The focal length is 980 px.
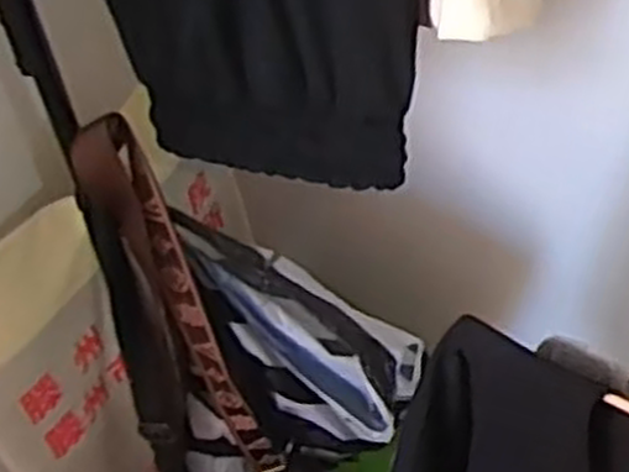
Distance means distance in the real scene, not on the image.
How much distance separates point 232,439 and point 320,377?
0.154 metres

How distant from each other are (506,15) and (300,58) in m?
0.131

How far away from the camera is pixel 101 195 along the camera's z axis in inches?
30.08

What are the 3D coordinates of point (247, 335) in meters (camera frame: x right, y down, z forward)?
(-0.059, 0.088, 0.872)

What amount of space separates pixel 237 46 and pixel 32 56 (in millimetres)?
169

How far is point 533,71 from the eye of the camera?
36.47 inches

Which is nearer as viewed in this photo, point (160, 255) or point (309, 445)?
point (160, 255)

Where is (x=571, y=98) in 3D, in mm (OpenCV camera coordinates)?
(245, -131, 935)

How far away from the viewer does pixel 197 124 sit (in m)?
0.676

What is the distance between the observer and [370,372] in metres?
0.829

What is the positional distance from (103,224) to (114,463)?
241 mm

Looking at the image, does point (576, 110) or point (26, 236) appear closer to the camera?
point (26, 236)

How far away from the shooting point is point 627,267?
1001 millimetres

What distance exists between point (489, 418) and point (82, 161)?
1.148ft

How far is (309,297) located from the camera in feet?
2.706

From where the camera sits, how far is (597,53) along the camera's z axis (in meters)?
0.885

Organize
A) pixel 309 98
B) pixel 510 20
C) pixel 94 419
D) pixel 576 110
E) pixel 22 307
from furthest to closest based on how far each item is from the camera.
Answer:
pixel 576 110 → pixel 94 419 → pixel 22 307 → pixel 309 98 → pixel 510 20

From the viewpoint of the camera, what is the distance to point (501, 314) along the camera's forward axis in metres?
1.120

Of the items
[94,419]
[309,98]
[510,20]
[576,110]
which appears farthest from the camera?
[576,110]

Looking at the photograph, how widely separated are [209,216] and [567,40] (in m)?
0.367

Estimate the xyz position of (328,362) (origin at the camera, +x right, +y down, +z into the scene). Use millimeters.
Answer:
(12, 111, 853)

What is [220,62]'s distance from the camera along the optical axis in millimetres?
627

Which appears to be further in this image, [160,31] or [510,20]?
[160,31]
